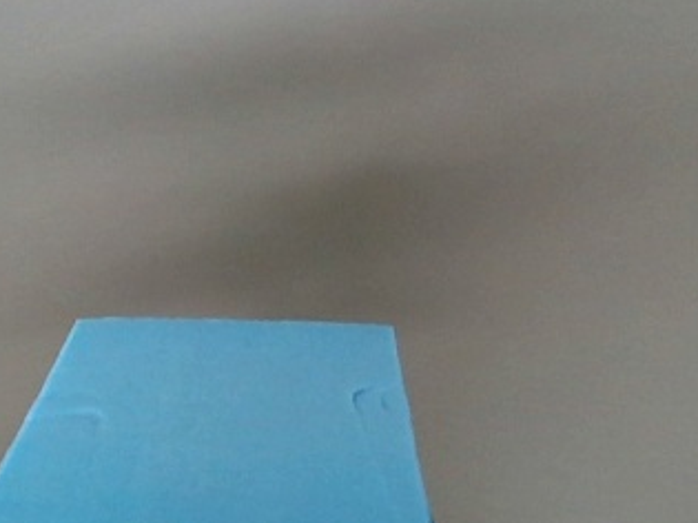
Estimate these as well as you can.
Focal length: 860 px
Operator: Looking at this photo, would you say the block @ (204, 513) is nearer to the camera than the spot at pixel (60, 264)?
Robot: Yes.
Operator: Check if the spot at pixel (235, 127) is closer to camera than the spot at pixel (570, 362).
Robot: Yes.
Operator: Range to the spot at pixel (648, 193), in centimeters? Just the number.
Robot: 36.4
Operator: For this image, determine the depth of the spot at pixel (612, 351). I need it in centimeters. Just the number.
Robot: 39.4
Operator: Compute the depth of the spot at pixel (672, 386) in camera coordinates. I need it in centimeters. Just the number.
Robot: 40.3
